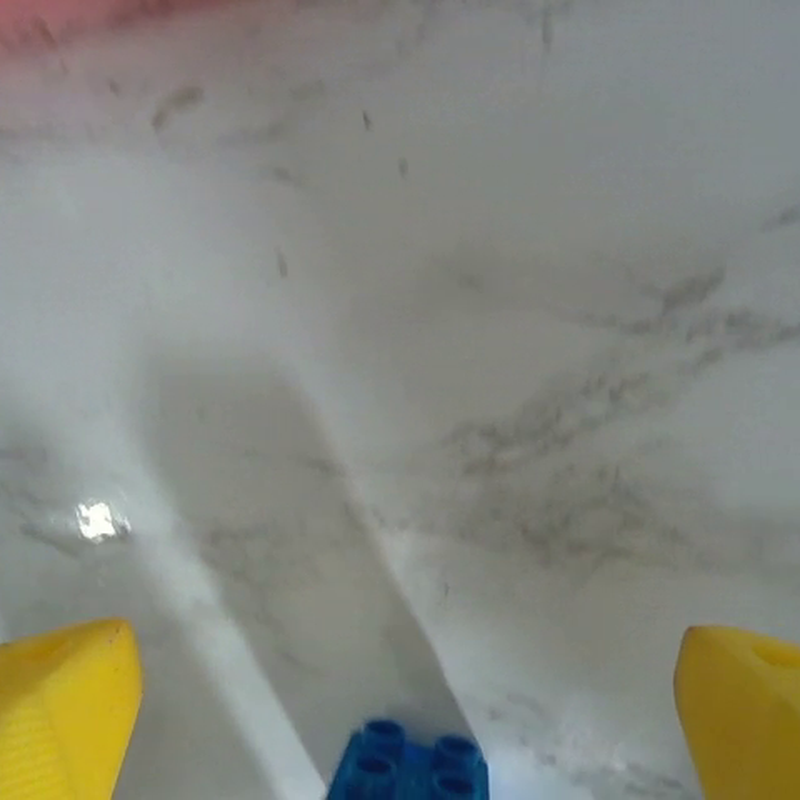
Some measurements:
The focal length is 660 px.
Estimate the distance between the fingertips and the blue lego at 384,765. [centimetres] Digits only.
5.1
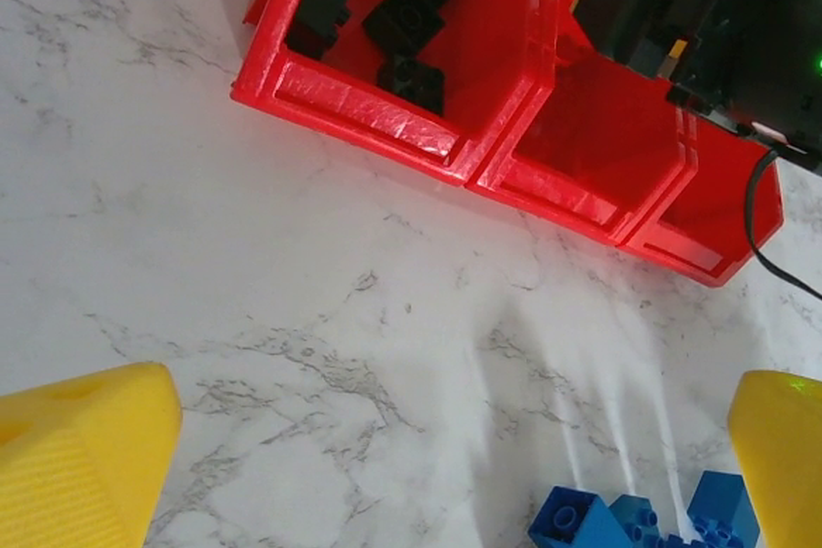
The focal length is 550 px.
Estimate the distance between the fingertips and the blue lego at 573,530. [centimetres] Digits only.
23.7
